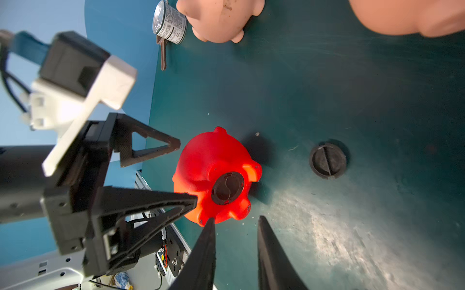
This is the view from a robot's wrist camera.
How wide does the black plug measure? Report lengths in millimetres. Return JSON. Answer: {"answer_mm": 43}
